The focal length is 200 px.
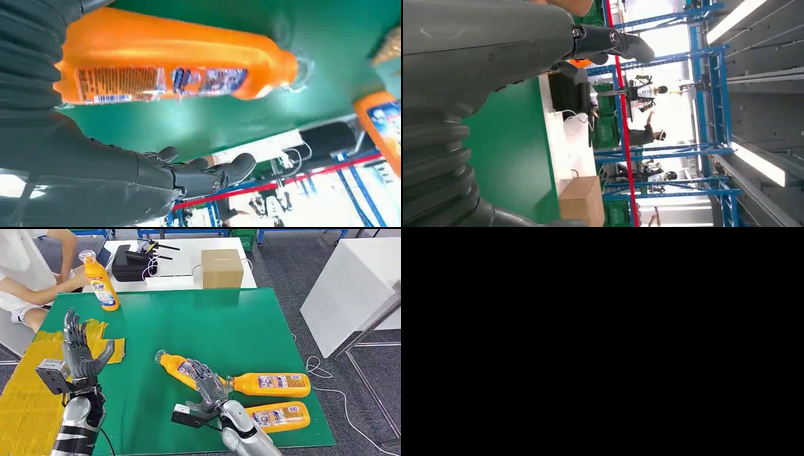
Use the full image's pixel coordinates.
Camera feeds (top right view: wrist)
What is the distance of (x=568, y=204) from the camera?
0.740 m

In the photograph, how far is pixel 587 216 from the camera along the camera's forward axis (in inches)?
28.78

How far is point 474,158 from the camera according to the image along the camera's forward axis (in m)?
0.406

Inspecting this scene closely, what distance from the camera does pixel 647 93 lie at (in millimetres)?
4120

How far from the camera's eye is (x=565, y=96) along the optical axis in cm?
79.7

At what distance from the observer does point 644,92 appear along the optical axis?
4117 mm
